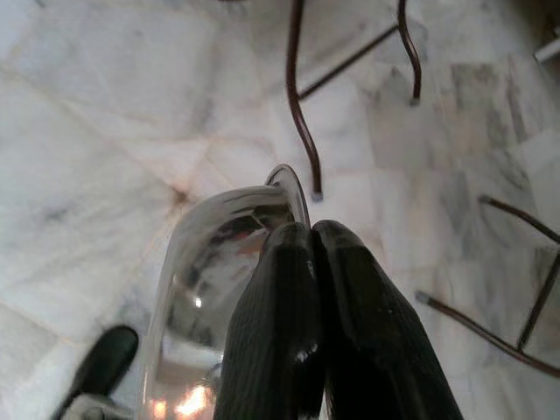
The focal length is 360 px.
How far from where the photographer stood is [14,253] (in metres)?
0.577

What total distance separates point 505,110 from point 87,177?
1266 mm

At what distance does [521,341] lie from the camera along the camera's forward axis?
788mm

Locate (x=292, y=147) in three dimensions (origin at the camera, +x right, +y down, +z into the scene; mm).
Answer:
(22, -153, 837)

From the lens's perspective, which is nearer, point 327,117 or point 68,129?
point 68,129

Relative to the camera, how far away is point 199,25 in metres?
0.846

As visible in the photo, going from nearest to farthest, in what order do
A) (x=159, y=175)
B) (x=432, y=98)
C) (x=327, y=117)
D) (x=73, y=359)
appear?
1. (x=73, y=359)
2. (x=159, y=175)
3. (x=327, y=117)
4. (x=432, y=98)

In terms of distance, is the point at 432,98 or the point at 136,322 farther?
the point at 432,98

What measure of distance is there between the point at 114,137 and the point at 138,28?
289mm

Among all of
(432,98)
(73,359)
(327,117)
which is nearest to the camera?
(73,359)

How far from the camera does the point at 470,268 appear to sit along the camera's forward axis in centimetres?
97.9

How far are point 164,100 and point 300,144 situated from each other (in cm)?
31.8

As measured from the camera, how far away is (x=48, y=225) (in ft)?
1.983

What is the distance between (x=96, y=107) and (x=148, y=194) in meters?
0.201

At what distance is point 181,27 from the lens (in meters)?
0.830

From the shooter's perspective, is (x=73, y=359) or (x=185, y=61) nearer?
(x=73, y=359)

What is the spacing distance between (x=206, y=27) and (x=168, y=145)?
338mm

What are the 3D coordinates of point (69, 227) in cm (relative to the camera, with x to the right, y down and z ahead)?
(-37.3, 2.6, 61.6)

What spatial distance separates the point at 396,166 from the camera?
3.103ft

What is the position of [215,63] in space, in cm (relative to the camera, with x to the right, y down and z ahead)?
(-16.0, -35.2, 83.3)

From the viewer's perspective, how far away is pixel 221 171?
2.491 feet

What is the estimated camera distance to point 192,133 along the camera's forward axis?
75.6 centimetres

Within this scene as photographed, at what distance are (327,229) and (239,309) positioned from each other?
0.102 feet
